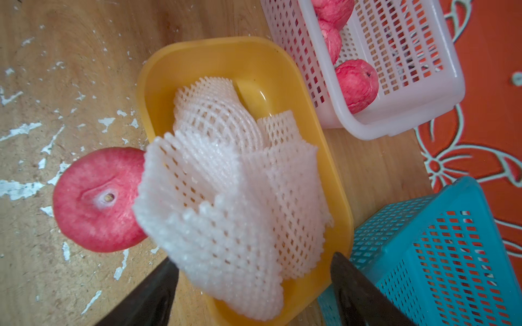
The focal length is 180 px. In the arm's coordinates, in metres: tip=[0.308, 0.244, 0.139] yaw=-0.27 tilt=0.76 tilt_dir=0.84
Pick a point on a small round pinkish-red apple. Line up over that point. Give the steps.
Small round pinkish-red apple: pixel (95, 194)
Going straight down, the gripper lands at: (213, 228)
Offset right in the picture ≈ -0.092 m
Offset up in the picture ≈ 0.033 m
Picture right, in the arm's axes = (cos(yaw), sin(yaw)) = (cos(-0.27), sin(-0.27)) = (0.964, -0.267)
Picture up, in the arm's axes = (-sin(yaw), cos(yaw)) = (0.267, 0.964)
Move = offset right × picture right + offset up × picture up = -0.092 × (0.964, -0.267) + 0.033 × (0.267, 0.964) = (-0.080, 0.056) m
New position = tip + move = (0.308, 0.244) + (-0.080, 0.056) = (0.228, 0.300) m
Distance to move = √((-0.080)² + 0.056²) = 0.098 m
Lined up to begin with (within 0.02 m)? 0.098 ≥ 0.02, so no
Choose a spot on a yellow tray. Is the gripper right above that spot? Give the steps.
Yellow tray: pixel (249, 60)
Going straight down, the gripper lands at: (213, 228)
Offset right in the picture ≈ 0.026 m
Offset up in the picture ≈ 0.184 m
Picture right, in the arm's axes = (cos(yaw), sin(yaw)) = (cos(-0.27), sin(-0.27)) = (0.964, -0.267)
Picture up, in the arm's axes = (-sin(yaw), cos(yaw)) = (0.267, 0.964)
Move = offset right × picture right + offset up × picture up = 0.026 × (0.964, -0.267) + 0.184 × (0.267, 0.964) = (0.074, 0.170) m
New position = tip + move = (0.308, 0.244) + (0.074, 0.170) = (0.382, 0.414) m
Distance to move = √(0.074² + 0.170²) = 0.185 m
Lined up (within 0.02 m)? 0.185 ≥ 0.02, so no
